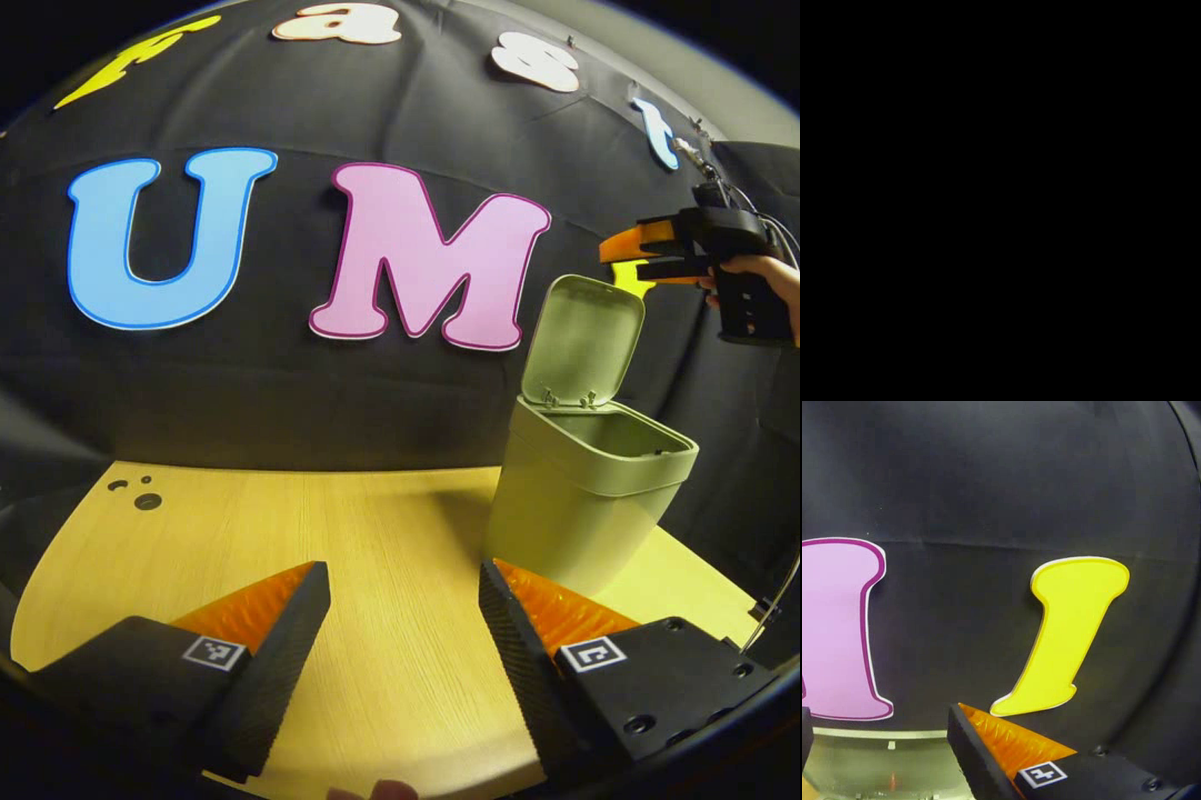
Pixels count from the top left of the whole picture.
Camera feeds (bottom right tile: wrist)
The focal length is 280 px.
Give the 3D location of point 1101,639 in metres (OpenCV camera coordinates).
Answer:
(0.166, 0.066, 0.414)

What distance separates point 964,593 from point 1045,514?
139 millimetres

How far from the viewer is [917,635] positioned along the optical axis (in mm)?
303

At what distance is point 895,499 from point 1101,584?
283mm

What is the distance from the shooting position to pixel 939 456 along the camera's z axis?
0.241 metres

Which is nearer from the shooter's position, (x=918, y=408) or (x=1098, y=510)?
(x=918, y=408)

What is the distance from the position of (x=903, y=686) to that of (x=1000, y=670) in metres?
0.132

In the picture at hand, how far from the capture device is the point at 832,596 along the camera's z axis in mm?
248

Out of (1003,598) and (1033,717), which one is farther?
(1033,717)

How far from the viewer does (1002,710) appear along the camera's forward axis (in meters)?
0.409

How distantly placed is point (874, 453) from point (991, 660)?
0.306 meters

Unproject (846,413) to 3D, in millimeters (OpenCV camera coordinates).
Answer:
(-127, -220, 188)

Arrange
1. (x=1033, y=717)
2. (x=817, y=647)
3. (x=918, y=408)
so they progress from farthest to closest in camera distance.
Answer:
(x=1033, y=717) → (x=817, y=647) → (x=918, y=408)

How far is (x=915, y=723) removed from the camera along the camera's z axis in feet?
1.215

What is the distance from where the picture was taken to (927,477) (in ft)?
0.800

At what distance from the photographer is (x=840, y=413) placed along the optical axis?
0.606ft

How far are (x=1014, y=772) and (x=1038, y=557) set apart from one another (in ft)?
0.874

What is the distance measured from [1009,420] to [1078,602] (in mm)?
259

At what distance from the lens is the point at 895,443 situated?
22.0 centimetres

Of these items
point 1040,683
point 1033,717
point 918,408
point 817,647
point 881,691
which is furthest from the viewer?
point 1033,717

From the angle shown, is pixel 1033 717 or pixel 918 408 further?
pixel 1033 717

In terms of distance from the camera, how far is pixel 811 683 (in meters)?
0.280

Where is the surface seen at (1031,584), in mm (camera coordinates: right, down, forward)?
(36, -21, 326)
